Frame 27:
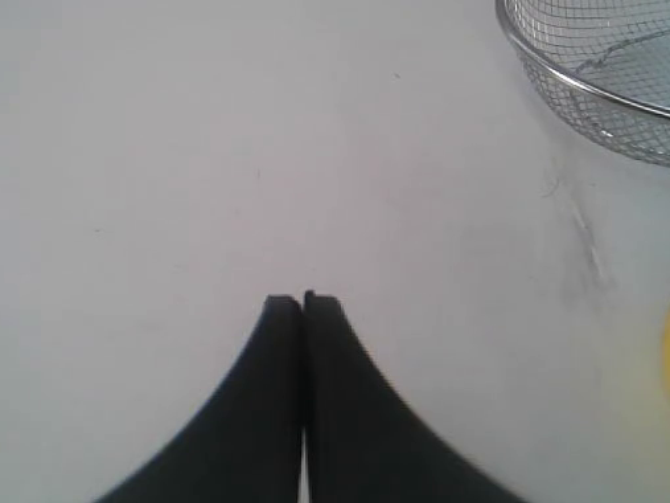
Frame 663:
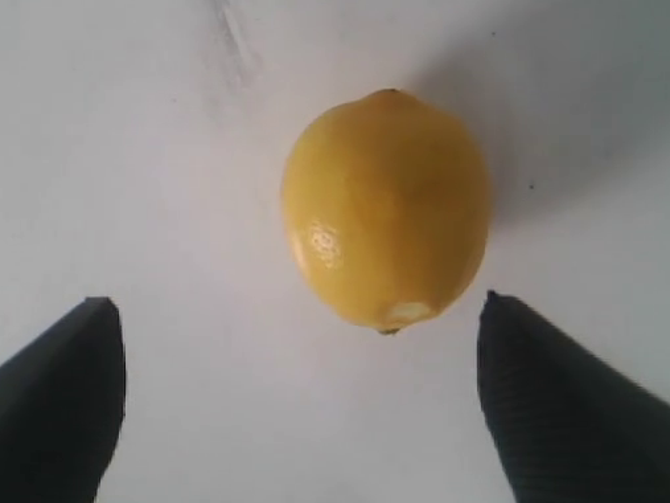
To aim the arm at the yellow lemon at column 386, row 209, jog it 2 centimetres to the right and 1 centimetre up.
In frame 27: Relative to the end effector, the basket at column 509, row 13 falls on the right.
